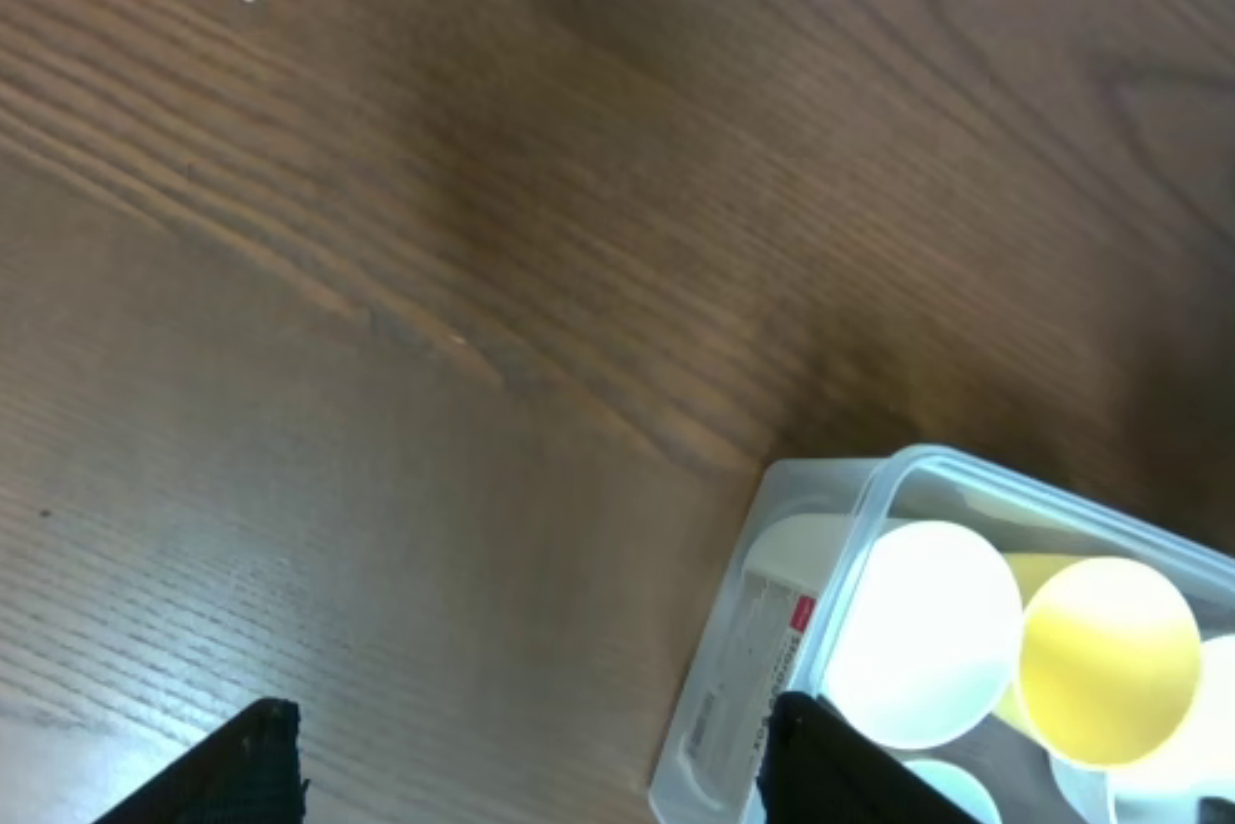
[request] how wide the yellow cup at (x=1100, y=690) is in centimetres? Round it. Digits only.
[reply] 6
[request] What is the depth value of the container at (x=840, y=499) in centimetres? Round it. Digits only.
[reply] 28
